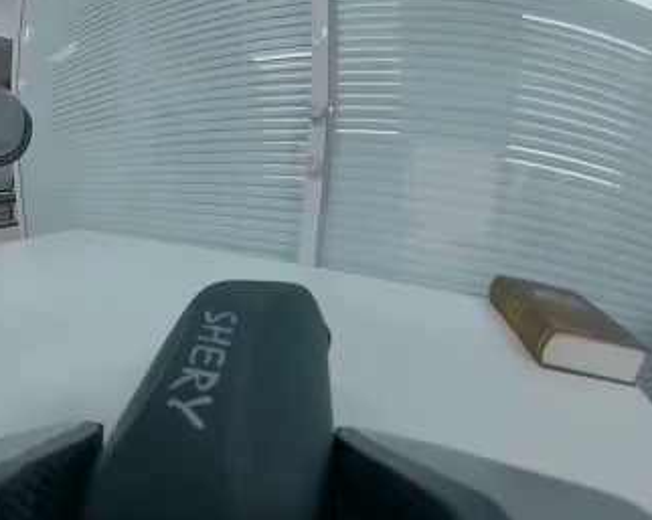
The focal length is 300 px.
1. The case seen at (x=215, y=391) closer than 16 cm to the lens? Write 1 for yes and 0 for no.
1
